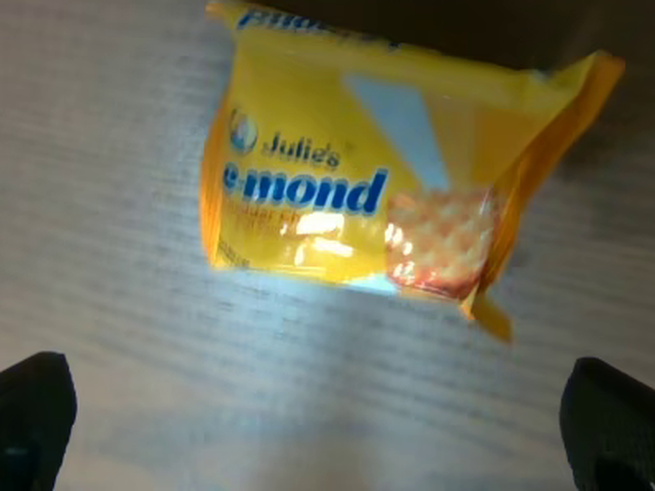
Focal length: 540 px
Along the tool's pointing axis, how far past the tip is the yellow packet? Use centimetres. 2.0
The gripper should point straight at the yellow packet. How far must it move in each in-plane direction? Use centimetres. Positive means right and down. (1.4, -3.8)
